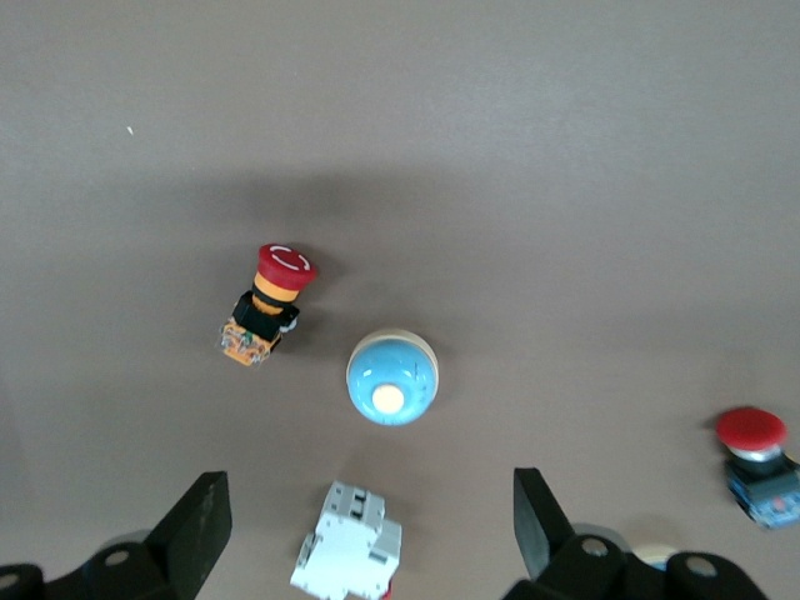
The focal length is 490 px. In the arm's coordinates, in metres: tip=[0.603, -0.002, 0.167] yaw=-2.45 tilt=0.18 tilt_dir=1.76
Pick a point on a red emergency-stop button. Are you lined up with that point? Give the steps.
Red emergency-stop button: pixel (266, 319)
Where the gripper would land: (405, 320)
Offset right in the picture ≈ -0.087 m
Offset up in the picture ≈ 0.010 m
Picture right, in the arm's axes = (cos(yaw), sin(yaw)) = (cos(-2.45), sin(-2.45)) = (-0.770, -0.638)
Picture up, in the arm's axes = (-sin(yaw), cos(yaw)) = (0.638, -0.770)
Move = offset right * picture right + offset up * picture up = -0.087 * (-0.770, -0.638) + 0.010 * (0.638, -0.770) = (0.073, 0.048) m
Target = tip + move = (0.603, -0.002) + (0.073, 0.048) = (0.676, 0.046) m
Distance to move = sqrt(0.073^2 + 0.048^2) = 0.087 m
Lined up (within 0.02 m)? 0.087 >= 0.02, so no
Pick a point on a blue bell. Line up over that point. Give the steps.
Blue bell: pixel (393, 378)
Where the gripper would land: (405, 320)
Offset right in the picture ≈ -0.006 m
Offset up in the picture ≈ -0.026 m
Picture right, in the arm's axes = (cos(yaw), sin(yaw)) = (cos(-2.45), sin(-2.45)) = (-0.770, -0.638)
Picture up, in the arm's axes = (-sin(yaw), cos(yaw)) = (0.638, -0.770)
Move = offset right * picture right + offset up * picture up = -0.006 * (-0.770, -0.638) + (-0.026) * (0.638, -0.770) = (-0.012, 0.024) m
Target = tip + move = (0.603, -0.002) + (-0.012, 0.024) = (0.591, 0.022) m
Distance to move = sqrt((-0.012)^2 + 0.024^2) = 0.027 m
Already lined up (within 0.02 m)? 0.027 >= 0.02, so no
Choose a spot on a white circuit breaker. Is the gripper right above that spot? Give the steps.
White circuit breaker: pixel (351, 544)
Where the gripper would land: (405, 320)
Offset right in the picture ≈ -0.039 m
Offset up in the picture ≈ -0.160 m
Picture right, in the arm's axes = (cos(yaw), sin(yaw)) = (cos(-2.45), sin(-2.45)) = (-0.770, -0.638)
Picture up, in the arm's axes = (-sin(yaw), cos(yaw)) = (0.638, -0.770)
Move = offset right * picture right + offset up * picture up = -0.039 * (-0.770, -0.638) + (-0.160) * (0.638, -0.770) = (-0.072, 0.148) m
Target = tip + move = (0.603, -0.002) + (-0.072, 0.148) = (0.531, 0.146) m
Distance to move = sqrt((-0.072)^2 + 0.148^2) = 0.165 m
Lined up (within 0.02 m)? 0.165 >= 0.02, so no
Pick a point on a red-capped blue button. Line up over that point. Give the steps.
Red-capped blue button: pixel (755, 464)
Where the gripper would land: (405, 320)
Offset right in the picture ≈ 0.233 m
Offset up in the picture ≈ -0.090 m
Picture right, in the arm's axes = (cos(yaw), sin(yaw)) = (cos(-2.45), sin(-2.45)) = (-0.770, -0.638)
Picture up, in the arm's axes = (-sin(yaw), cos(yaw)) = (0.638, -0.770)
Move = offset right * picture right + offset up * picture up = 0.233 * (-0.770, -0.638) + (-0.090) * (0.638, -0.770) = (-0.237, -0.079) m
Target = tip + move = (0.603, -0.002) + (-0.237, -0.079) = (0.366, -0.081) m
Distance to move = sqrt((-0.237)^2 + (-0.079)^2) = 0.250 m
Already lined up (within 0.02 m)? 0.250 >= 0.02, so no
